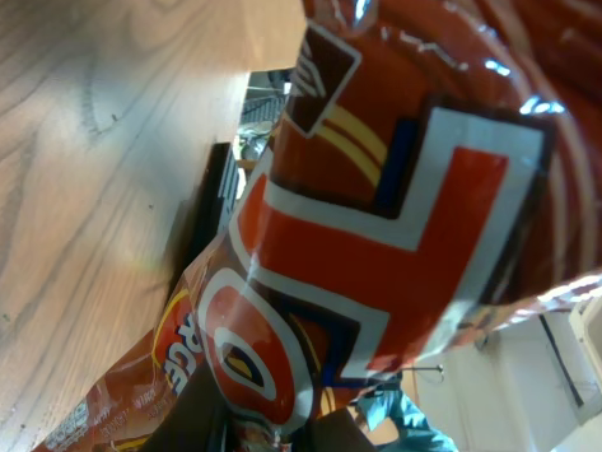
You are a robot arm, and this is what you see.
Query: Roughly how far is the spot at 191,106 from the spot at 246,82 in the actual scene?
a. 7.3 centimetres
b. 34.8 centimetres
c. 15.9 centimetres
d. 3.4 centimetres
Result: b. 34.8 centimetres
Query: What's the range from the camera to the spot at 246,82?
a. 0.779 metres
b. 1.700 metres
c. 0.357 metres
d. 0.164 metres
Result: a. 0.779 metres
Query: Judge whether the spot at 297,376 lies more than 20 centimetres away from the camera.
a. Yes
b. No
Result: b. No
